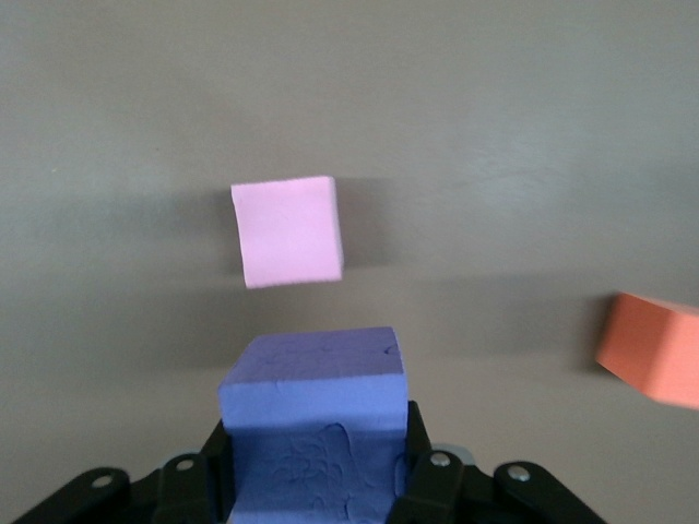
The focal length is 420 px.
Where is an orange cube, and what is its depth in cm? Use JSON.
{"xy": [649, 348], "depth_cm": 27.8}
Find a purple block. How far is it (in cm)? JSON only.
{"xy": [314, 403], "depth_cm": 12.6}
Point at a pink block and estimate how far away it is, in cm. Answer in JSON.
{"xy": [287, 217], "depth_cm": 24.8}
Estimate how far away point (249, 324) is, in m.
0.32
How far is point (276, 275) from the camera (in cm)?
25.3
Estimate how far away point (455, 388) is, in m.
0.33
